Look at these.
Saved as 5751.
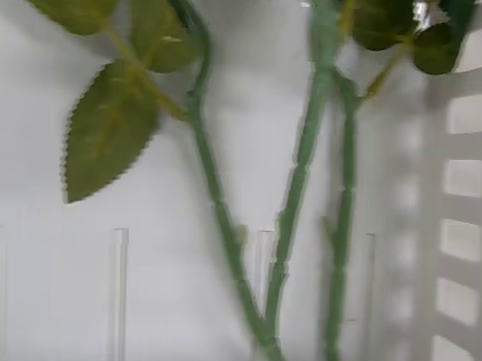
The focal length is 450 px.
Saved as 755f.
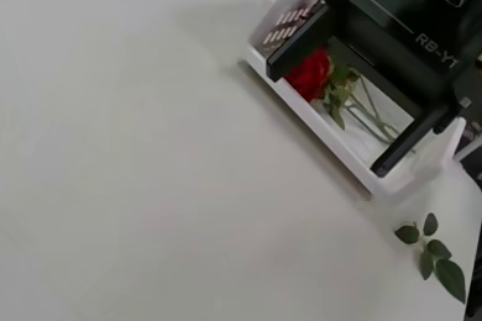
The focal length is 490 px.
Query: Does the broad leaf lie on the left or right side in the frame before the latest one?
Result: Left
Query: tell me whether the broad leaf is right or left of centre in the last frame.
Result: Right
